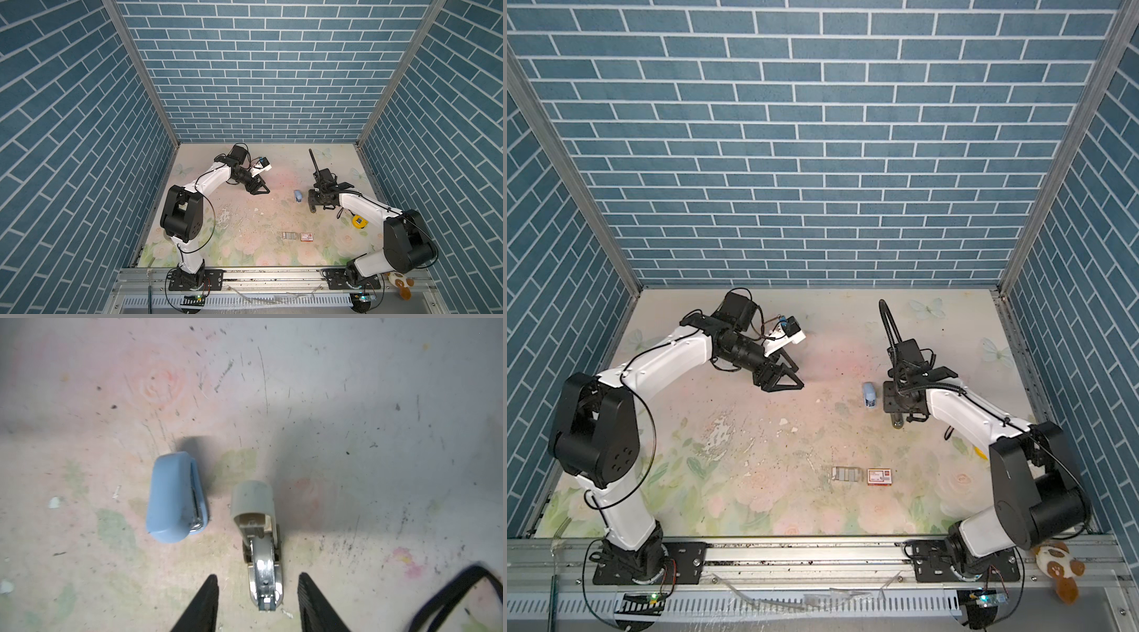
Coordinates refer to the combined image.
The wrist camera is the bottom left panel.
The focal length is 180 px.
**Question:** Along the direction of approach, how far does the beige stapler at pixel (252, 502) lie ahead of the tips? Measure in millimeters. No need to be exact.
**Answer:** 7 mm

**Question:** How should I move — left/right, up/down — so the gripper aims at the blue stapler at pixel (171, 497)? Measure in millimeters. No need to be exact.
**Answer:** 54 mm left; 26 mm up

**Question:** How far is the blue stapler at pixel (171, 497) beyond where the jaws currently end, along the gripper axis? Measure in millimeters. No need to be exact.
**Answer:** 40 mm

